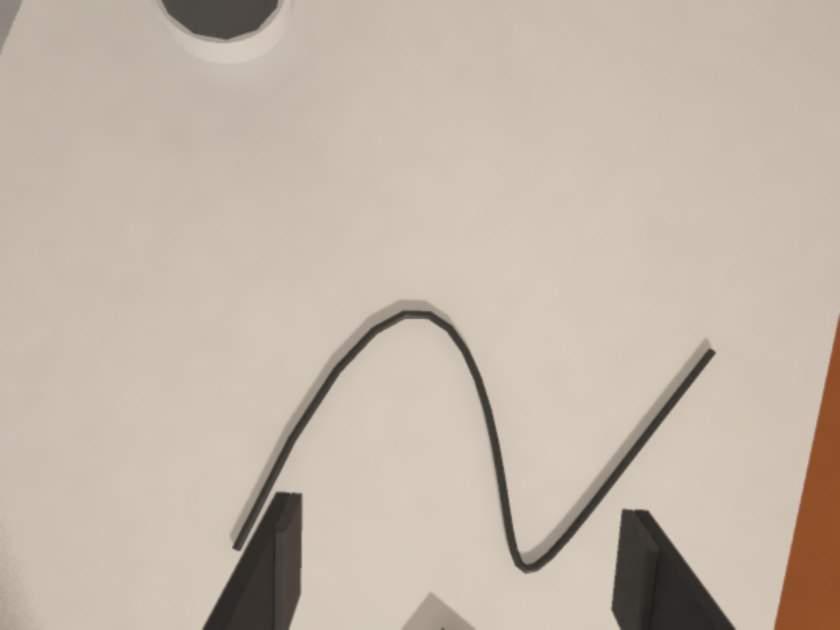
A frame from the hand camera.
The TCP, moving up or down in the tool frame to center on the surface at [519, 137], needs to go 12 cm up.
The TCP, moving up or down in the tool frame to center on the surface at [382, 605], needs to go 17 cm down.
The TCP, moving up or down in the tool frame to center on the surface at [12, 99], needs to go 14 cm up.
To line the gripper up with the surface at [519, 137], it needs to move 6 cm right.
